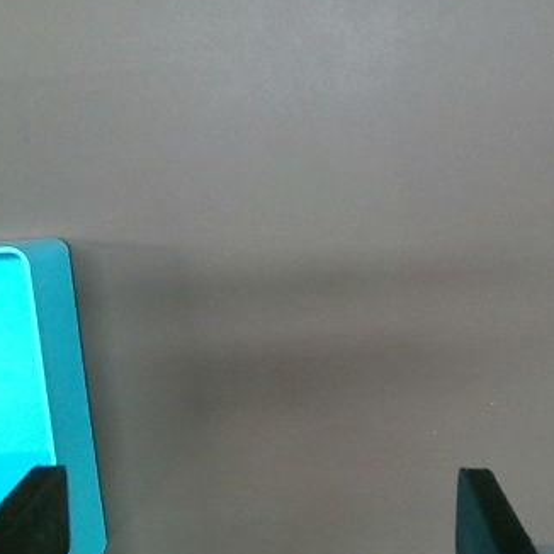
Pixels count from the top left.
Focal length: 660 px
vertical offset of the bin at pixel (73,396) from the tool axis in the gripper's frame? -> Move 11.1cm down.
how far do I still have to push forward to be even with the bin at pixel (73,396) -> That'd be 38.6cm.
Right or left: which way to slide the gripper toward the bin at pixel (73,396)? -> Should be left.
